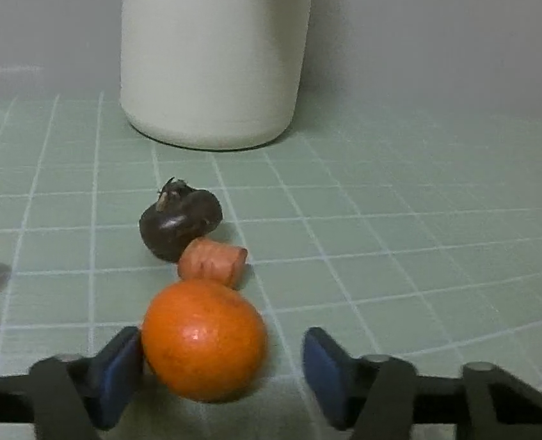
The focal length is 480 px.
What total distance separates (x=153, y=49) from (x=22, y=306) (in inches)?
6.96

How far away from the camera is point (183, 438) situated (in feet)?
0.455

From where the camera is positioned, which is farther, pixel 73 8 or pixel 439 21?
pixel 439 21

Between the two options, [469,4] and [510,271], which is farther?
[469,4]

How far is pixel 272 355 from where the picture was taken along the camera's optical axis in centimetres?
17.5

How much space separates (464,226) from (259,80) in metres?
0.157

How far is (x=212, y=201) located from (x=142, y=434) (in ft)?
0.349

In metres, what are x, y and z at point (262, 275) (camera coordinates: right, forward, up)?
(-0.004, 0.214, -0.025)

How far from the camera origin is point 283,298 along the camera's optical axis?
0.202m

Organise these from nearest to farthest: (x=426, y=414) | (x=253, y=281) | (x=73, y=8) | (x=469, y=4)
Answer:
1. (x=426, y=414)
2. (x=253, y=281)
3. (x=73, y=8)
4. (x=469, y=4)

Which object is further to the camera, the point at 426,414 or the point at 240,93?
the point at 240,93

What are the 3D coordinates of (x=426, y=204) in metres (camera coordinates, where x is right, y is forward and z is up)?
(0.099, 0.294, 0.010)

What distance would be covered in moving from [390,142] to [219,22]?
176 mm

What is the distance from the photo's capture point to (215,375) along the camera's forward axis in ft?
0.443

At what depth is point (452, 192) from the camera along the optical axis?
12.43 inches

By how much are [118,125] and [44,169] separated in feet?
0.263

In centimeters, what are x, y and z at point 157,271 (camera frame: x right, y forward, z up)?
(-5.0, 20.5, -2.3)

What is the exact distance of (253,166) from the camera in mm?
302

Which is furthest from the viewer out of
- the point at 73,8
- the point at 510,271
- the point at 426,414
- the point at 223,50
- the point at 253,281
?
the point at 73,8

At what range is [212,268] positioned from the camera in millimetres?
191

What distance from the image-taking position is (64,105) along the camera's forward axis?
351 mm

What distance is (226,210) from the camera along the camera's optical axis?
0.835 ft

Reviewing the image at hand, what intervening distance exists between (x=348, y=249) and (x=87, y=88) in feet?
0.979
